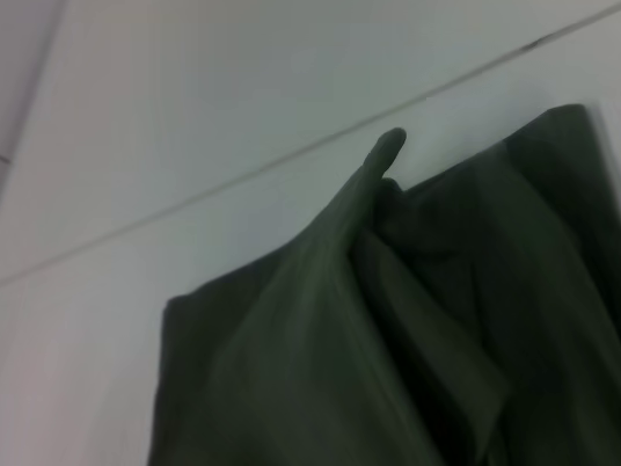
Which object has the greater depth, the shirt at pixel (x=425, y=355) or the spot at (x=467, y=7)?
The spot at (x=467, y=7) is farther.

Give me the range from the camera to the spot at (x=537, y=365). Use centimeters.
The depth is 25.8 cm.

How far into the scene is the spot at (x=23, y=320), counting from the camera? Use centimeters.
Around 65.2 cm.

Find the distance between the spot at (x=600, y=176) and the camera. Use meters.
About 0.283 m from the camera.

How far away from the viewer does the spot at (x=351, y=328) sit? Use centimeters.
I'd say 28.8 cm.

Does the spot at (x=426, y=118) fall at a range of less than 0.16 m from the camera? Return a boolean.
False

